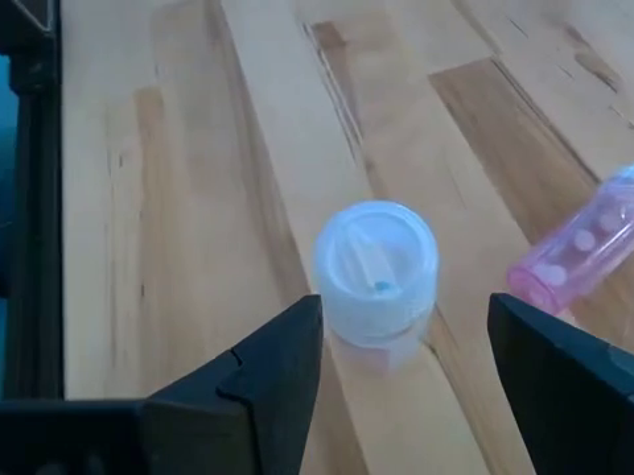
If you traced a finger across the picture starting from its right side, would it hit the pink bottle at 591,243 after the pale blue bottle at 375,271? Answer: no
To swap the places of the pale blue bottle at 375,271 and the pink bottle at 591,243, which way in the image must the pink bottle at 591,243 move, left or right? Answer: left
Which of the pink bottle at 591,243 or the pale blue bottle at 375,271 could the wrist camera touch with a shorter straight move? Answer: the pale blue bottle
